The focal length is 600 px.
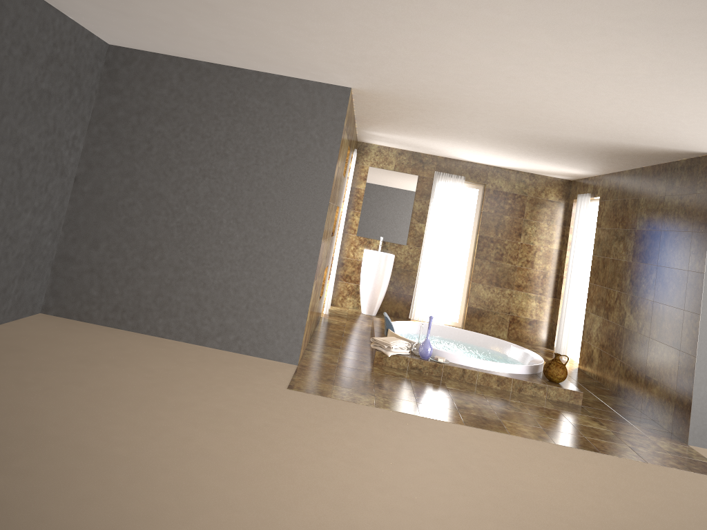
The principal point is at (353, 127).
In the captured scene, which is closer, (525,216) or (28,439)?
(28,439)

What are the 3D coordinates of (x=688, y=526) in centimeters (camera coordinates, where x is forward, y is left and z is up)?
(334, -187, -224)

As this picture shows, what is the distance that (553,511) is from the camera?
3.21 m

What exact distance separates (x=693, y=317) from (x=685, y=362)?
16.0 inches

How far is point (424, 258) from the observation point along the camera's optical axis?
29.5 ft

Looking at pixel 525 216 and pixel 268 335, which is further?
pixel 525 216

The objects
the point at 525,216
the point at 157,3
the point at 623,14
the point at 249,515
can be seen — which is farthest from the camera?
the point at 525,216

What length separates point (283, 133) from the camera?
5474 mm

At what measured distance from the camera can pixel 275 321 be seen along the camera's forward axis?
5221 mm

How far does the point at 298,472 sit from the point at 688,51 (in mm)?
2979

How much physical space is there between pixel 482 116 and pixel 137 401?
12.3ft

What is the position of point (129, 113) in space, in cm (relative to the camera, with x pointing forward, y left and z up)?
(553, 208, 13)

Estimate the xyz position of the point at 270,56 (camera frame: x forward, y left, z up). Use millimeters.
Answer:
(4906, 678, 589)

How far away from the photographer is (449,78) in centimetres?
453

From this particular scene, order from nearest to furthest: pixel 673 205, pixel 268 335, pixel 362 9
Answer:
pixel 362 9, pixel 268 335, pixel 673 205

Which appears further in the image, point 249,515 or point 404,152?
point 404,152

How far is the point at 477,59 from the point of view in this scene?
3.93m

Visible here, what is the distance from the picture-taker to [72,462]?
2.76m

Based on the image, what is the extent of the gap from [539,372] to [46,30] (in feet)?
18.5

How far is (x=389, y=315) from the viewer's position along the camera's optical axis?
350 inches

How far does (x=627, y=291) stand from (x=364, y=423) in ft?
12.9

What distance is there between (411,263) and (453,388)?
3.62 metres

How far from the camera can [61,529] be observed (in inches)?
88.0
